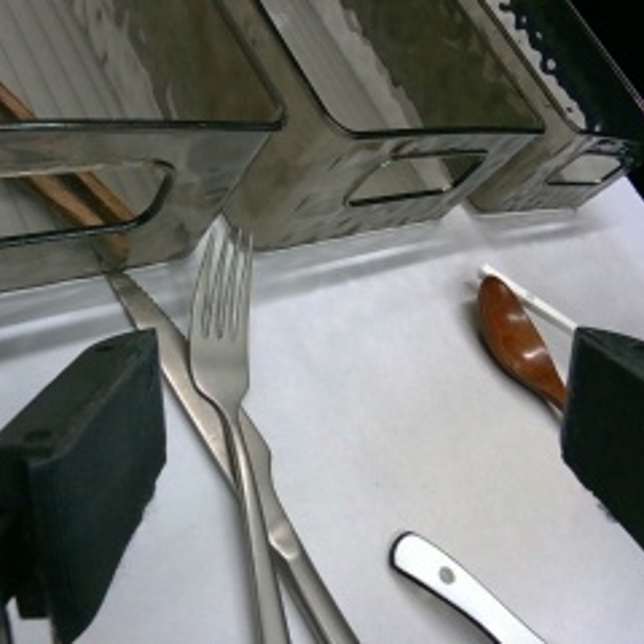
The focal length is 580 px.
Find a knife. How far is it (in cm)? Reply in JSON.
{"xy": [320, 613], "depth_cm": 18.8}
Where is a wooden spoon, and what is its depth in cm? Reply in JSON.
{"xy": [513, 342], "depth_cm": 30.0}
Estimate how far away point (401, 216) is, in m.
0.299
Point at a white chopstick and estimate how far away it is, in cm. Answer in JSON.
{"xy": [562, 317], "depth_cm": 35.4}
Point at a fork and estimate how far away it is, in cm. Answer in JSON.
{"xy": [218, 326], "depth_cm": 22.3}
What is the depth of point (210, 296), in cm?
22.7
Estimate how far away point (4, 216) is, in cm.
19.9
